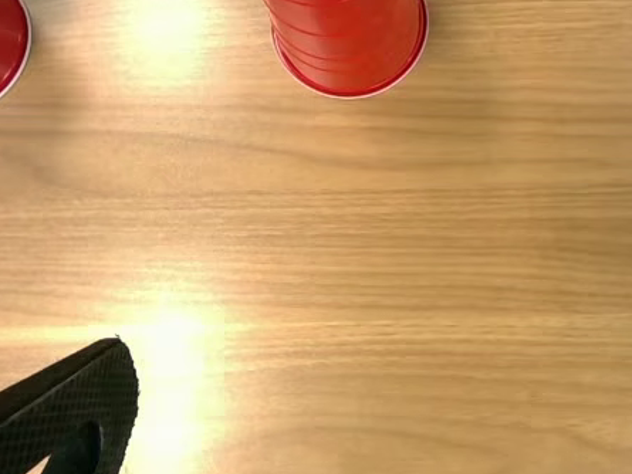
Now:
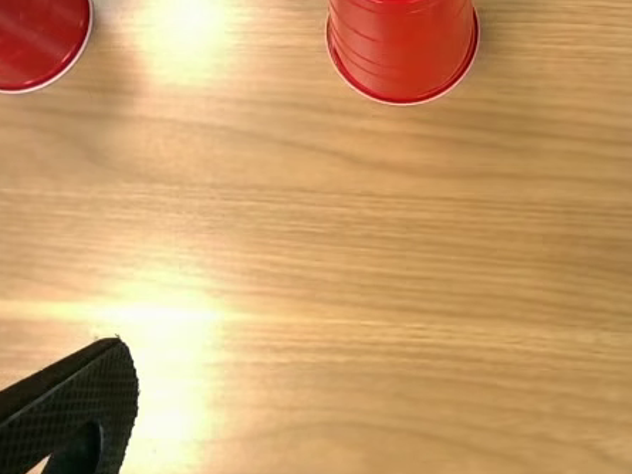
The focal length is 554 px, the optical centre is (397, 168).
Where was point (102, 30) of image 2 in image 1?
[43, 44]
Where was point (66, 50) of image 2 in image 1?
[5, 68]
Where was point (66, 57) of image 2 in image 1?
[6, 75]
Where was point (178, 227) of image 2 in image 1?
[134, 241]
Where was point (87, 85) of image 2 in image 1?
[31, 102]
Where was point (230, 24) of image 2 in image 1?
[173, 29]
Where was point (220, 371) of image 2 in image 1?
[192, 382]
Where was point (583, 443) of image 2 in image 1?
[560, 429]
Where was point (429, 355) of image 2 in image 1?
[398, 351]
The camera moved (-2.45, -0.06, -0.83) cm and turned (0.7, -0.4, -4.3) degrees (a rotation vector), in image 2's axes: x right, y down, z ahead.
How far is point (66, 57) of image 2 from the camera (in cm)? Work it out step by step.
Match in image 1: (6, 75)
Lens distortion: small
Corrected for the turn = (6, 75) rotated by (-0.7, 0.4, 4.3) degrees = (20, 54)
Shift in x = 20 - 66 = -46 px
Pixels from centre = 20 - 397 = -377 px
Depth = (focal length * move right - pixels from centre * move ahead) / shift = (554 * (-2.45) - (-377) * (-0.83)) / (-46) = (-1357.3 - 312.91) / (-46) = -1670.21 / (-46) = 36.3 cm
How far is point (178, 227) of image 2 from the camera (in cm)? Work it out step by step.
Match in image 1: (134, 241)
Lens distortion: small
Corrected for the turn = (134, 241) rotated by (-0.7, 0.4, 4.3) degrees = (133, 228)
Shift in x = 133 - 178 = -45 px
Pixels from centre = 133 - 397 = -264 px
Depth = (focal length * move right - pixels from centre * move ahead) / shift = (554 * (-2.45) - (-264) * (-0.83)) / (-45) = (-1357.3 - 219.12) / (-45) = -1576.42 / (-45) = 35.0 cm
